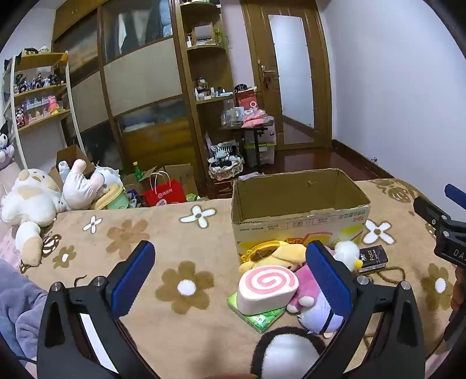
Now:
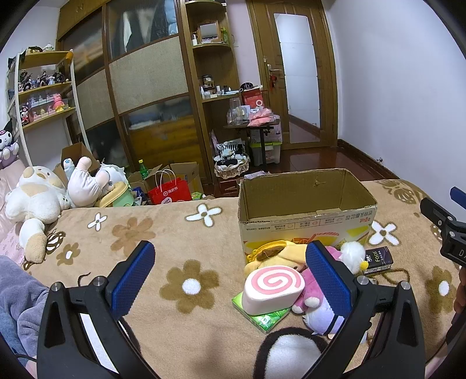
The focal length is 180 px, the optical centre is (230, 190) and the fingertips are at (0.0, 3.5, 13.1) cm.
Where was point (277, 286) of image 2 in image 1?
[270, 286]
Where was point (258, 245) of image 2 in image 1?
[252, 245]
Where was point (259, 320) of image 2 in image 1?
[254, 320]
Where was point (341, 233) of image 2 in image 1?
[335, 233]
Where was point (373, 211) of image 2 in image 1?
[367, 210]
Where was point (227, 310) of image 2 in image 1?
[222, 310]
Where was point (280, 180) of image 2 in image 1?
[273, 181]
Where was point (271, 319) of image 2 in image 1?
[266, 318]
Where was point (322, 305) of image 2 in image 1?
[317, 303]
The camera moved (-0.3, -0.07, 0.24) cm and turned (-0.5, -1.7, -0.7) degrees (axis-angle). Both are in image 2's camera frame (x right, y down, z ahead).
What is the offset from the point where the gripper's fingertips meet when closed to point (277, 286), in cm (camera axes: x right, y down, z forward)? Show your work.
Same point in image 1: (270, 286)
Lens distortion: too large to triangulate
Depth ≈ 19.2 cm
Right of the camera ≈ 5.7 cm
Down from the camera ≈ 11.8 cm
Offset = (right, down, depth) - fingertips = (5.7, 11.8, 19.2) - (0.0, 3.5, 13.1) = (5.7, 8.3, 6.1) cm
Between the fingers? no
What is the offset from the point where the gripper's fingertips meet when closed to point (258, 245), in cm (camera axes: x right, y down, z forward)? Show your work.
Same point in image 1: (252, 245)
Lens distortion: small
With the camera's turn undone = (252, 245) rotated by (0.5, 1.7, 0.7) degrees = (257, 244)
Shift in x = 257 - 258 = -1 px, too small to triangulate
Depth ≈ 27.6 cm
Right of the camera ≈ 4.5 cm
Down from the camera ≈ 8.8 cm
Offset = (right, down, depth) - fingertips = (4.5, 8.8, 27.6) - (0.0, 3.5, 13.1) = (4.5, 5.3, 14.5) cm
Between the fingers? no
